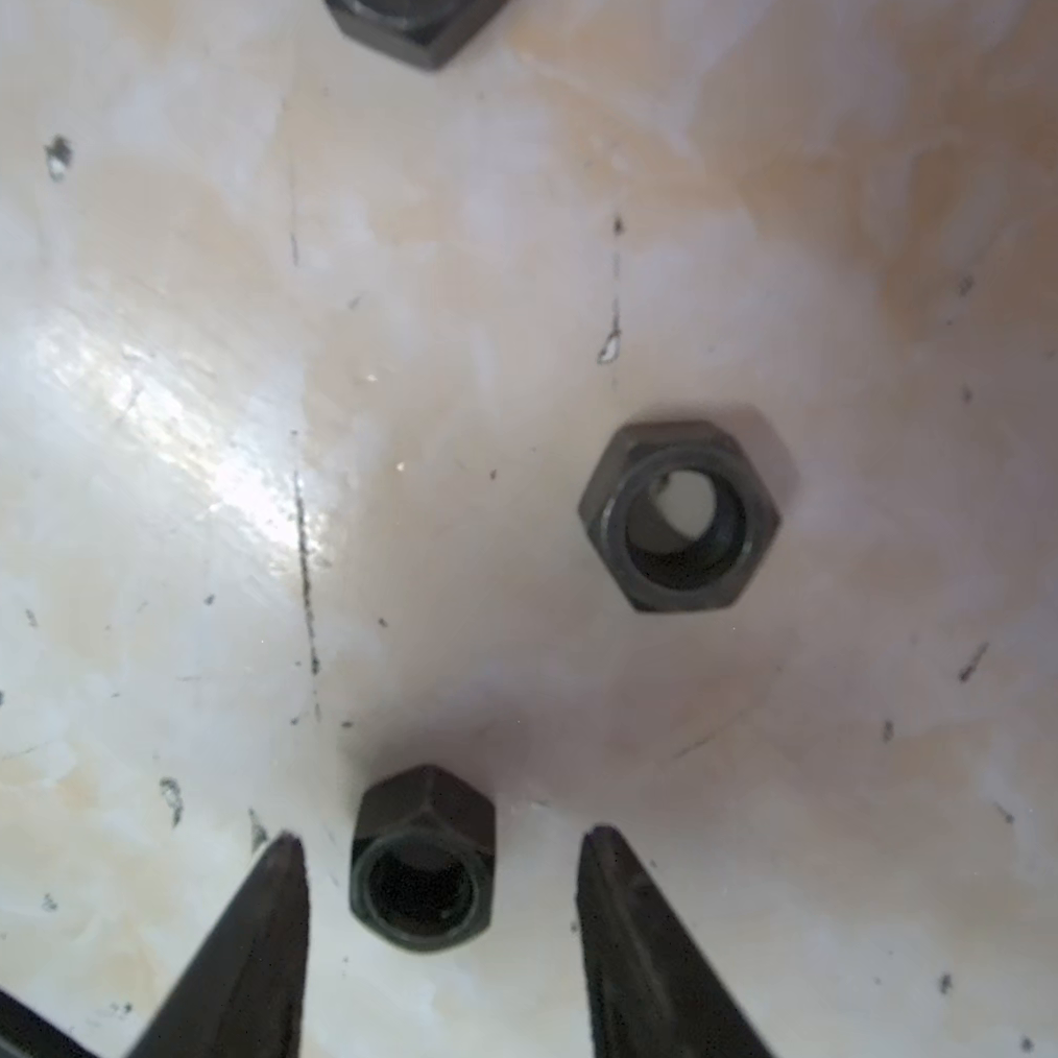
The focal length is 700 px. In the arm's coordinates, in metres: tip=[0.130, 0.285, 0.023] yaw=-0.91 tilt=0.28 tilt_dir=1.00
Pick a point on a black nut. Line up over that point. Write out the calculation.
Black nut: pixel (424, 841)
Where the gripper would land: (438, 854)
Gap right in the picture ≈ -0.002 m
Gap up in the picture ≈ 0.002 m
Picture right, in the arm's axes = (cos(yaw), sin(yaw)) = (cos(-0.91), sin(-0.91)) = (0.614, -0.790)
Picture up, in the arm's axes = (-sin(yaw), cos(yaw)) = (0.790, 0.614)
Move = gap right * picture right + gap up * picture up = -0.002 * (0.614, -0.790) + 0.002 * (0.790, 0.614) = (0.000, 0.003) m
New position = tip + move = (0.130, 0.285) + (0.000, 0.003) = (0.130, 0.288) m
Distance to move = sqrt(0.000^2 + 0.003^2) = 0.003 m
Lined up before the move (within 0.02 m)? 0.003 < 0.02, so yes
